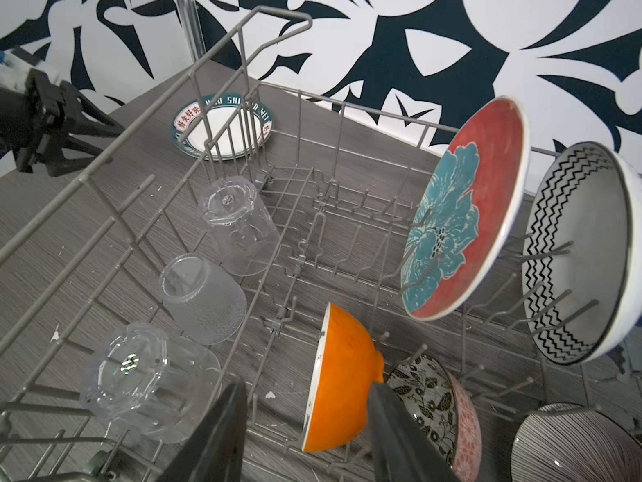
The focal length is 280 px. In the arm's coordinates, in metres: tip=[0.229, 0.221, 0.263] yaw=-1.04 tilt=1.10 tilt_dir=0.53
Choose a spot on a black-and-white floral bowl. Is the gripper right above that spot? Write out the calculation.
Black-and-white floral bowl: at (433, 394)
Going straight down, the gripper lands at: (313, 428)
Offset right in the image ≈ 0.104 m
Offset up in the image ≈ 0.027 m
Image right, in the arm's axes = (cos(yaw), sin(yaw)) = (cos(-1.04), sin(-1.04)) = (0.506, -0.862)
Image up, in the arm's axes = (-sin(yaw), cos(yaw)) = (0.862, 0.506)
Move = offset right * image right + offset up * image up = 0.104 * (0.506, -0.862) + 0.027 * (0.862, 0.506) = (0.076, -0.076) m
New position = tip + move = (0.229, 0.221) + (0.076, -0.076) = (0.305, 0.145) m
Length of the move = sqrt(0.076^2 + (-0.076)^2) = 0.107 m
Lined up (within 0.02 m)? 0.107 >= 0.02, so no
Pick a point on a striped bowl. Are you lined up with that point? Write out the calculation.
Striped bowl: at (582, 445)
Going straight down, the gripper lands at: (313, 428)
Offset right in the image ≈ 0.240 m
Offset up in the image ≈ -0.004 m
Image right, in the arm's axes = (cos(yaw), sin(yaw)) = (cos(-1.04), sin(-1.04)) = (0.506, -0.862)
Image up, in the arm's axes = (-sin(yaw), cos(yaw)) = (0.862, 0.506)
Move = offset right * image right + offset up * image up = 0.240 * (0.506, -0.862) + (-0.004) * (0.862, 0.506) = (0.118, -0.209) m
New position = tip + move = (0.229, 0.221) + (0.118, -0.209) = (0.347, 0.012) m
Length of the move = sqrt(0.118^2 + (-0.209)^2) = 0.240 m
Lined up (within 0.02 m)? 0.240 >= 0.02, so no
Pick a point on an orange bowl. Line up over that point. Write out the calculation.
Orange bowl: at (343, 382)
Going straight down, the gripper lands at: (313, 428)
Offset right in the image ≈ 0.022 m
Offset up in the image ≈ 0.027 m
Image right, in the arm's axes = (cos(yaw), sin(yaw)) = (cos(-1.04), sin(-1.04)) = (0.506, -0.862)
Image up, in the arm's axes = (-sin(yaw), cos(yaw)) = (0.862, 0.506)
Move = offset right * image right + offset up * image up = 0.022 * (0.506, -0.862) + 0.027 * (0.862, 0.506) = (0.034, -0.005) m
New position = tip + move = (0.229, 0.221) + (0.034, -0.005) = (0.263, 0.216) m
Length of the move = sqrt(0.034^2 + (-0.005)^2) = 0.034 m
Already lined up (within 0.02 m)? 0.034 >= 0.02, so no
